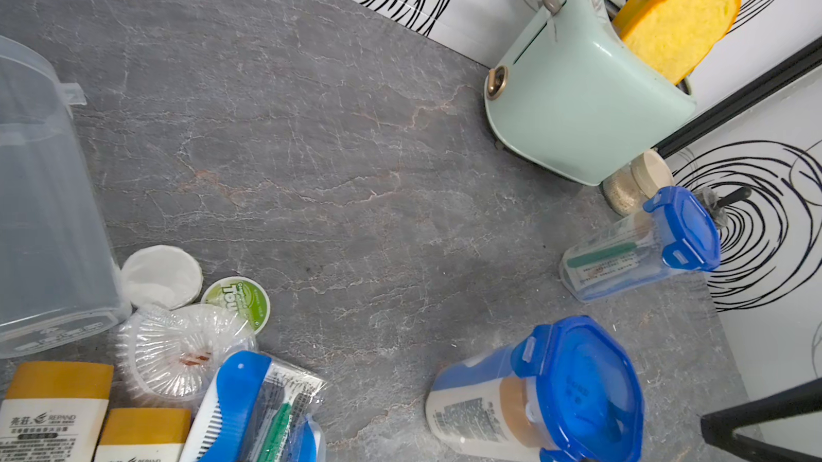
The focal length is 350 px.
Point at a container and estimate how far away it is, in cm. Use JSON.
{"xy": [541, 401], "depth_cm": 18.7}
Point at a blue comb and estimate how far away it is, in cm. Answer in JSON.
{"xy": [242, 373], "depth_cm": 22.7}
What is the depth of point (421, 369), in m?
0.316
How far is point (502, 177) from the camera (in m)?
0.467
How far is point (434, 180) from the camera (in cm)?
40.2
